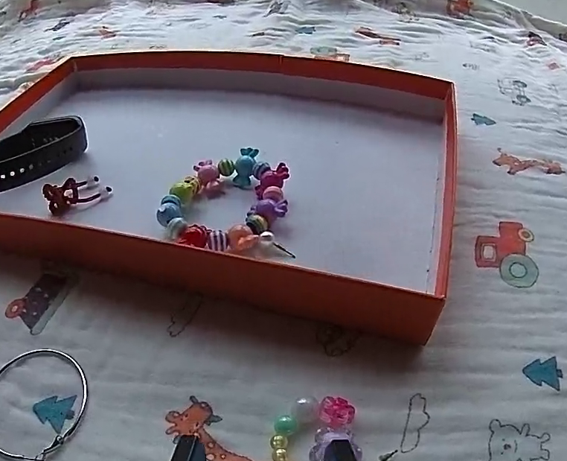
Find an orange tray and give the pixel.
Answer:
(437, 287)

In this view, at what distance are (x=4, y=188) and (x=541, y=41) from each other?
509mm

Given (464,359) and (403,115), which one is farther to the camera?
(403,115)

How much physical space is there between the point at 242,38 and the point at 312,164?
0.710 feet

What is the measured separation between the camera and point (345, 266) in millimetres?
198

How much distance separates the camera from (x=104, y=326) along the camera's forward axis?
178 mm

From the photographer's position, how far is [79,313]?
0.183m

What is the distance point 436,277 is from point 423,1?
415 mm

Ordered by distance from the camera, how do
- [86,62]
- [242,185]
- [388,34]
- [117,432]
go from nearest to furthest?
[117,432], [242,185], [86,62], [388,34]

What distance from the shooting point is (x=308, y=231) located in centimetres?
21.5

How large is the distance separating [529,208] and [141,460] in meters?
0.229

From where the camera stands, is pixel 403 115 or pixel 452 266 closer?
pixel 452 266

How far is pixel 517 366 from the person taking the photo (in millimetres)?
160

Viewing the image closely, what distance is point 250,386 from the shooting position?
0.517 ft

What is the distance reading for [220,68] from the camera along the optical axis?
0.323 m

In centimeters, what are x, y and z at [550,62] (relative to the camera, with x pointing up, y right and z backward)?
(18.3, 26.4, -38.4)

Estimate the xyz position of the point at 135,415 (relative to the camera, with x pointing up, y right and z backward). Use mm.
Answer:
(-65, -54, -148)

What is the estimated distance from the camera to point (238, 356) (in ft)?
0.547
